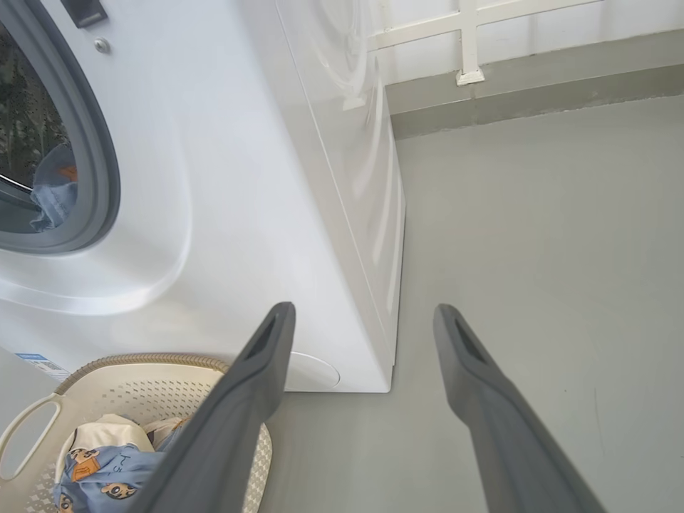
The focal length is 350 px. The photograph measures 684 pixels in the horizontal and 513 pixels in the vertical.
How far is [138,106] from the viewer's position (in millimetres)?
227

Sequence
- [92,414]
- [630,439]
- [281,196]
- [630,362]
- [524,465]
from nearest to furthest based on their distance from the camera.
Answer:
[524,465]
[281,196]
[630,439]
[630,362]
[92,414]

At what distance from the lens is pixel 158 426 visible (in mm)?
474

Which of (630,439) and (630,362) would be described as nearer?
(630,439)

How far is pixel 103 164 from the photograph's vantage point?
0.268 meters

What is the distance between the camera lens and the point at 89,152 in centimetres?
25.9

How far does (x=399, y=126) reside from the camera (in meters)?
0.905

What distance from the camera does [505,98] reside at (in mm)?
834

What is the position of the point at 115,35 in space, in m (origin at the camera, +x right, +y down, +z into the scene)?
(-0.129, -0.125, 0.198)

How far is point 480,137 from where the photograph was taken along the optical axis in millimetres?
847

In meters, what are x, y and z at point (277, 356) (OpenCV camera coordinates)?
(-0.016, 0.025, 0.087)

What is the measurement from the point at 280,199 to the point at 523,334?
1.242ft

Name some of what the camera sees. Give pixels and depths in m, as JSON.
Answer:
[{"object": "clothes", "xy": [104, 471], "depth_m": 0.386}, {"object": "grey-blue rubber seal", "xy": [100, 164], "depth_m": 0.266}, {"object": "low wall ledge", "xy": [574, 78], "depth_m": 0.788}, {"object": "cream basket", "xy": [33, 420], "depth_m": 0.423}, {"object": "white washing machine", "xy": [240, 186], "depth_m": 0.241}]

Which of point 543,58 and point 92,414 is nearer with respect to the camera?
point 92,414

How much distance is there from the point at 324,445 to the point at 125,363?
274 mm

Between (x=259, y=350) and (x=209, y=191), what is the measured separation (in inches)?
7.41

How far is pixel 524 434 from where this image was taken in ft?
0.211

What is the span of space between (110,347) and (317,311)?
31.6cm
